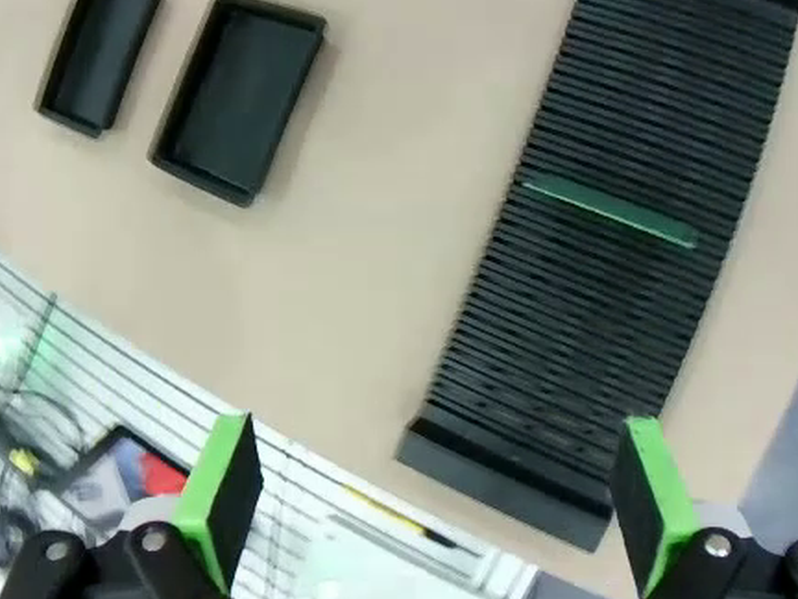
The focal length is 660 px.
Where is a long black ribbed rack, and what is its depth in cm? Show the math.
Pixel: (588, 294)
Edge pixels: (511, 187), (720, 266)
Span in pixels = √((720 − 511)² + (266 − 187)²) = 223 px
Physical span ≈ 17.4 cm
Distance from the camera = focal length × physical span ÷ span in pixels = 660 × 17.4 ÷ 223 = 51.5 cm
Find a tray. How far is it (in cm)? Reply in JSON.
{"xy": [255, 47], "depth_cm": 62.2}
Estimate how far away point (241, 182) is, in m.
0.621
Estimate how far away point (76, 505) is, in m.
0.711
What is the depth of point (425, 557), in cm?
68.7
